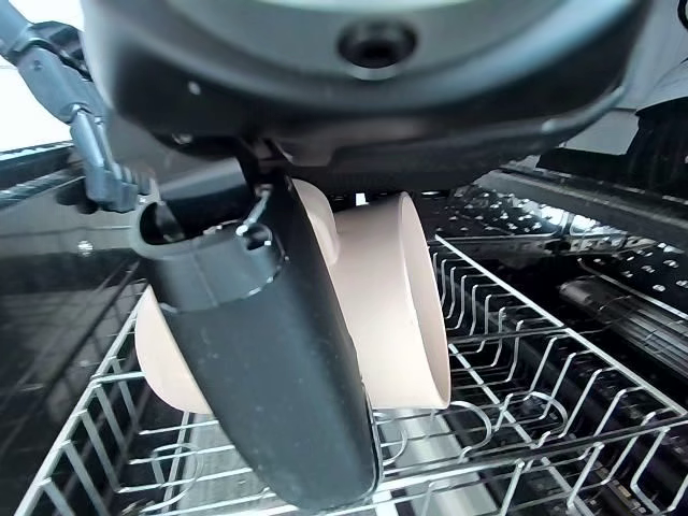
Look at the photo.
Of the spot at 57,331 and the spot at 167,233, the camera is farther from the spot at 57,331.
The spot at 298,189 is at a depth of 0.077m.
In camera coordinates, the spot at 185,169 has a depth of 0.062m.
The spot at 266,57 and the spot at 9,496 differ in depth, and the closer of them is the spot at 266,57.
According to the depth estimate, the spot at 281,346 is 0.069m from the camera.
